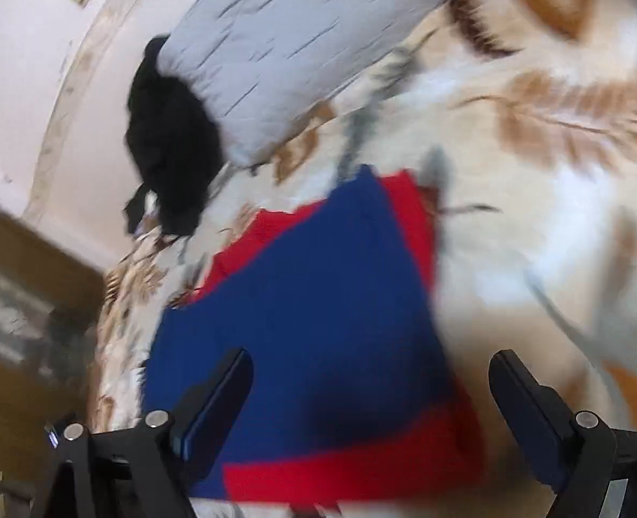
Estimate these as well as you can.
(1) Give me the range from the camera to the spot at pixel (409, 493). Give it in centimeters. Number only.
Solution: 13.2
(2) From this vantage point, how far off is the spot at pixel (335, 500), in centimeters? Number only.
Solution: 15.3
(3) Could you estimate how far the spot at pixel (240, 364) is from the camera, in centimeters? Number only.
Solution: 10.6
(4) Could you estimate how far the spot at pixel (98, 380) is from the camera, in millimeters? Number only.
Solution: 737
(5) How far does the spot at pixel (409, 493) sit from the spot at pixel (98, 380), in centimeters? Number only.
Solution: 93.7
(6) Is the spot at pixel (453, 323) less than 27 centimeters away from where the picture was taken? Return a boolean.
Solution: True
